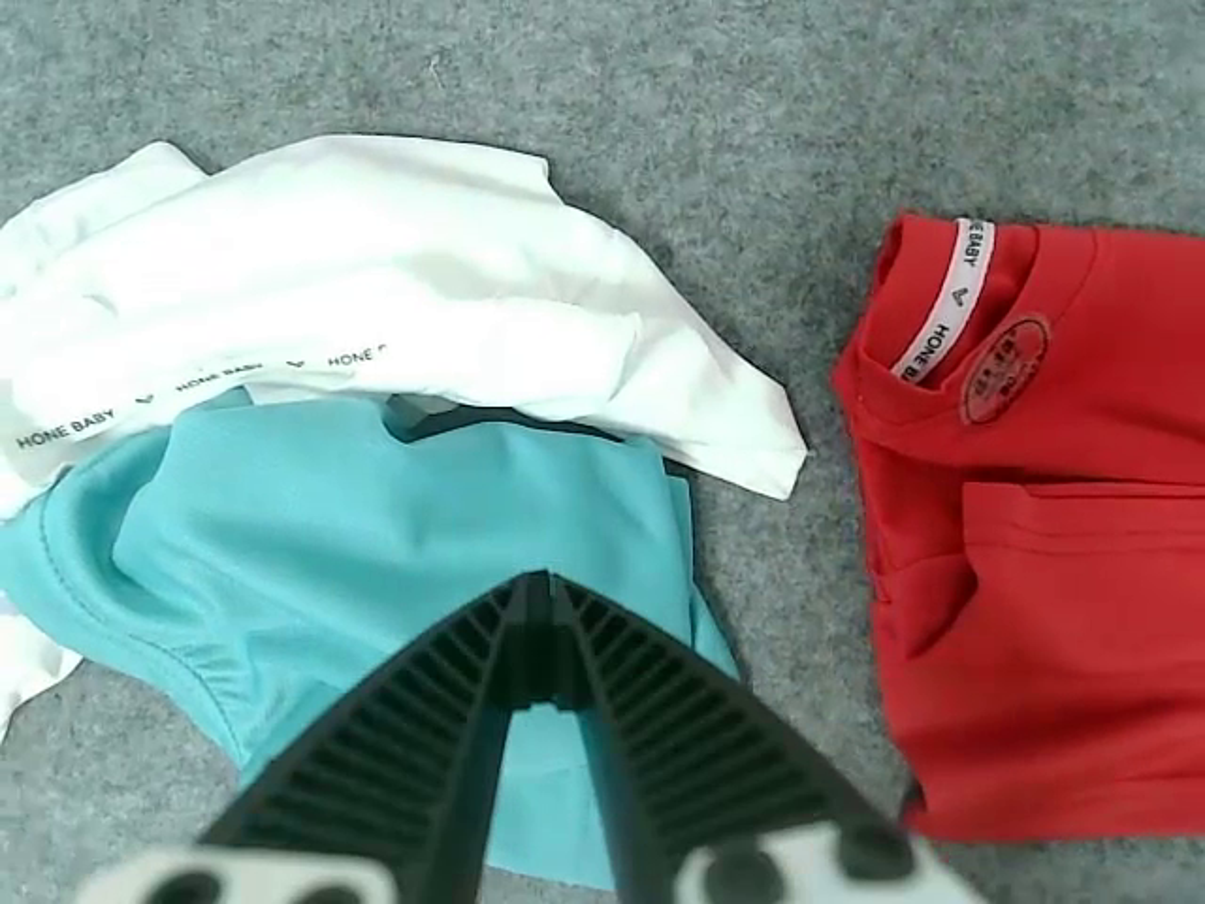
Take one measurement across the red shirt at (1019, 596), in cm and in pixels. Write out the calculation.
Actual size ≈ 18.3 cm
Opposite edges: (1019, 226), (1019, 839)
Apparent size = 839 − 226 = 613 px
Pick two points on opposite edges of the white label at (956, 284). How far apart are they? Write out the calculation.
Actual size ≈ 5.1 cm
Opposite edges: (914, 382), (985, 220)
Apparent size = √((985 − 914)² + (382 − 220)²) = 177 px
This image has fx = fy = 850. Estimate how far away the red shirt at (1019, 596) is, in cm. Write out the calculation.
Depth = focal length × actual size ÷ apparent size = 850 × 18.3 ÷ 613 = 25.4 cm
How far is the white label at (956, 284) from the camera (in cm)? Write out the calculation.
Depth = focal length × actual size ÷ apparent size = 850 × 5.1 ÷ 177 = 24.5 cm
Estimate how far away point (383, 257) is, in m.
0.227
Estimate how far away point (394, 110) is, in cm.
28.0
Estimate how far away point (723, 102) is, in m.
0.275
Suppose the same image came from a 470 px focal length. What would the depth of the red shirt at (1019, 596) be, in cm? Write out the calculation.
Depth = focal length × actual size ÷ apparent size = 470 × 18.3 ÷ 613 = 14.0 cm
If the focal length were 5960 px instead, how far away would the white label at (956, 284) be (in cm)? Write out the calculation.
Depth = focal length × actual size ÷ apparent size = 5960 × 5.1 ÷ 177 = 171.7 cm
